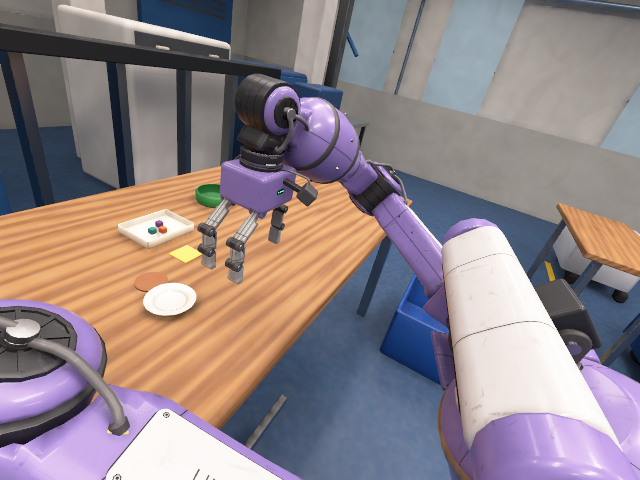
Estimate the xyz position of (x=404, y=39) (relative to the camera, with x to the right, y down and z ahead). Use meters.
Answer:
(1.368, -3.245, 5.140)

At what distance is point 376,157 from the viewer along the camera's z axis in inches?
235.04

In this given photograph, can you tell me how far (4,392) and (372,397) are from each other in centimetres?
172.6

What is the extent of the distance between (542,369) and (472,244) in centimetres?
19.4

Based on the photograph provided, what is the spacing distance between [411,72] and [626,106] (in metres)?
2.928

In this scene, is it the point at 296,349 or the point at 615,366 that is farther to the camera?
the point at 615,366

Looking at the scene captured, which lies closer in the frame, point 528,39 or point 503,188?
point 528,39

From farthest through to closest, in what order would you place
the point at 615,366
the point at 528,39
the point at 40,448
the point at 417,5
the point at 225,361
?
1. the point at 417,5
2. the point at 528,39
3. the point at 615,366
4. the point at 225,361
5. the point at 40,448

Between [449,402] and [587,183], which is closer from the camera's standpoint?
[449,402]

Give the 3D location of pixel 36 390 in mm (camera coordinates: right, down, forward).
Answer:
(-151, 80, 169)

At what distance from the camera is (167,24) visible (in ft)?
15.666

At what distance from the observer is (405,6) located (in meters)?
4.931

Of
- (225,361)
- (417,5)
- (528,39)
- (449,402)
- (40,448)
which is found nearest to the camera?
(40,448)

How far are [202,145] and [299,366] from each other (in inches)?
98.89

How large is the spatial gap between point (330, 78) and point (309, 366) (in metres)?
4.213

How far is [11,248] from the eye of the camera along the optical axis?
841 mm

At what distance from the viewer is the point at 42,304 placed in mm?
214

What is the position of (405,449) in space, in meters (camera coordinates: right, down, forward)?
(0.393, 0.962, 1.458)

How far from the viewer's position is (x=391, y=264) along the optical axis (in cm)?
287.1

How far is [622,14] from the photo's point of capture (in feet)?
13.007

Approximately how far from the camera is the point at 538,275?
329.9 centimetres

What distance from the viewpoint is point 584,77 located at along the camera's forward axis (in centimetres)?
432.4

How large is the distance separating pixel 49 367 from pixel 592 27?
609.8 centimetres
